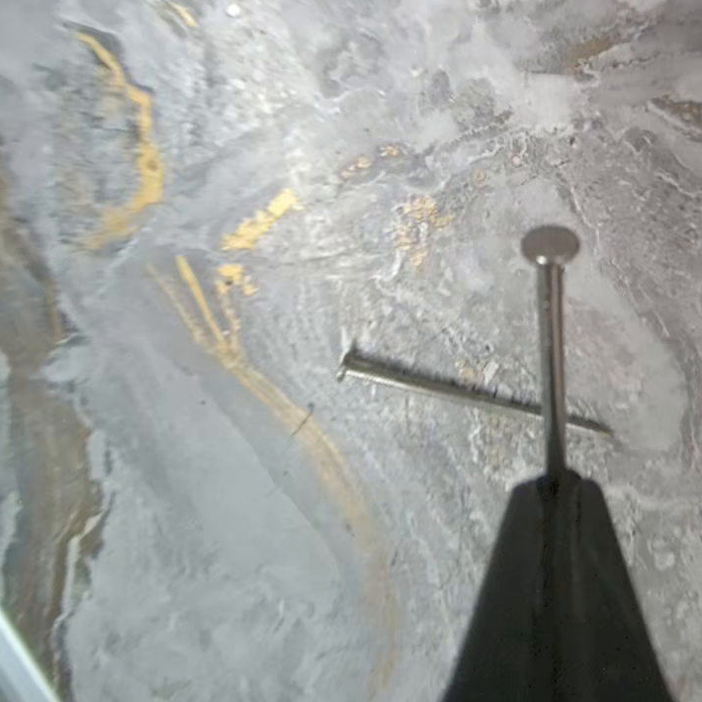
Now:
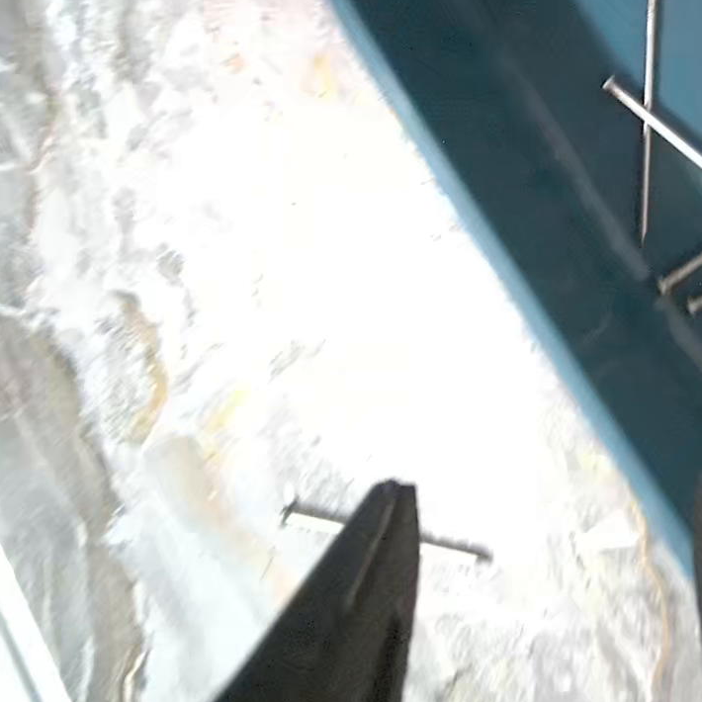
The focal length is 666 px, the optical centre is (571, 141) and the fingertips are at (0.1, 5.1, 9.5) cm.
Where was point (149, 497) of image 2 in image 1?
[122, 327]
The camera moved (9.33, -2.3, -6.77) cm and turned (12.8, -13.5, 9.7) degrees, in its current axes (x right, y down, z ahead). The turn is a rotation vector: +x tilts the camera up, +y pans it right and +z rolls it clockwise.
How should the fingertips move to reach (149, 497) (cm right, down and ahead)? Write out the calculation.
In image 1: (122, 327)
Lens distortion: small
With the camera's turn undone = (122, 327) rotated by (-12.8, 13.5, -9.7) degrees = (338, 529)
Parallax in x = 338 - 149 = 189 px
Pixels from centre = 338 - 571 = -233 px
Depth = (focal length * move right - pixels from centre * move ahead) / parallax = (666 * 9.33 - (-233) * (-6.77)) / 189 = (6213.78 - 1577.41) / 189 = 4636.37 / 189 = 24.5 cm
Right of the camera ≈ -15.5 cm
Down from the camera ≈ 12.3 cm
From the fingertips = (right, down, depth) - fingertips = (-15.5, 12.3, 24.5) - (0.1, 5.1, 9.5) = (-15.6, 7.2, 15.0) cm
Between the fingers? no
